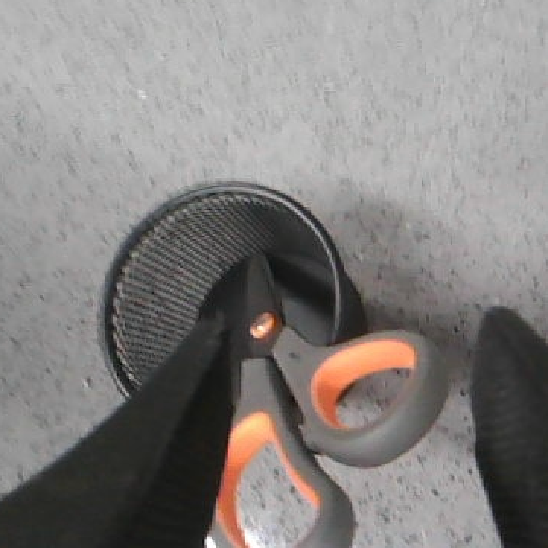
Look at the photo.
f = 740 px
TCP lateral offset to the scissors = Left by 0.018 metres
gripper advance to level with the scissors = 0.087 metres
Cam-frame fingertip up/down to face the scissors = Down
